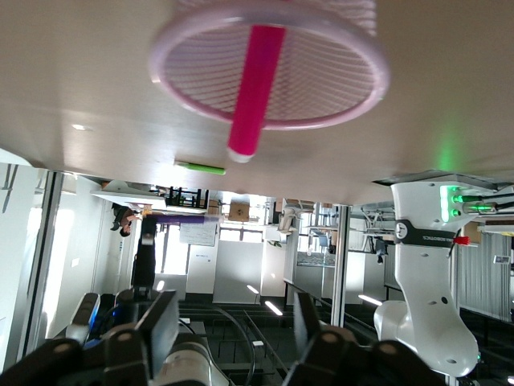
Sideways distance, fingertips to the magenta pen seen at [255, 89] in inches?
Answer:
right by 0.4 in
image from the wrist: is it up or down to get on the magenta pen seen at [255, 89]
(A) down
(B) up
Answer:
(B)
